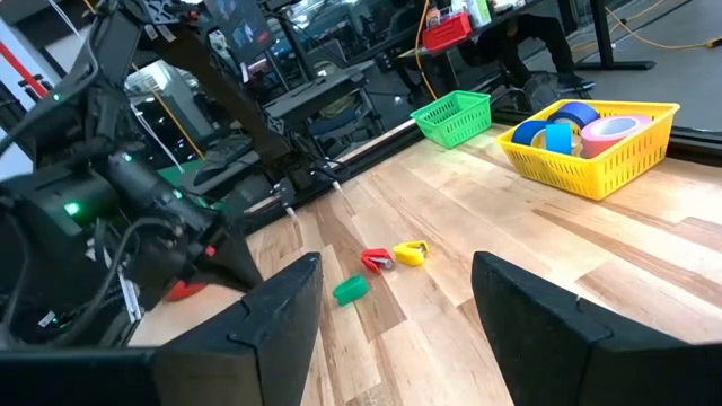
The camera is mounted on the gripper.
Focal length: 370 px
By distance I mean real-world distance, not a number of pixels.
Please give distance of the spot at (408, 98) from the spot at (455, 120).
322.7 centimetres

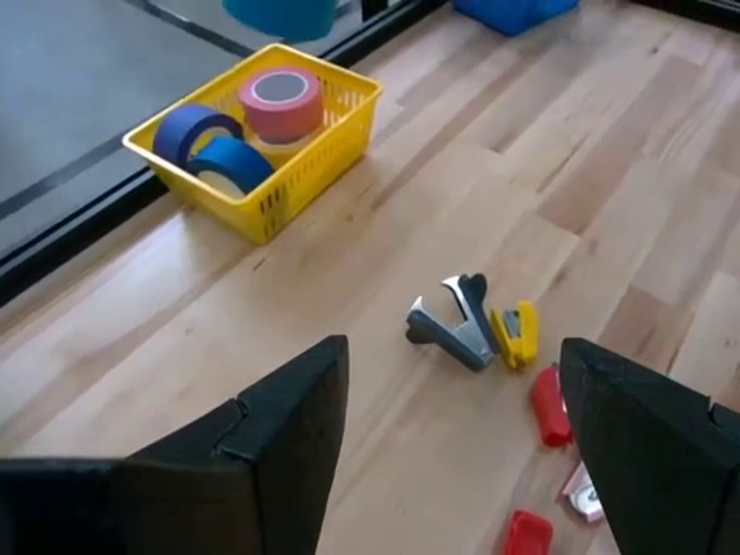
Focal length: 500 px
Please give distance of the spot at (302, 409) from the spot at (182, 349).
25.6 centimetres

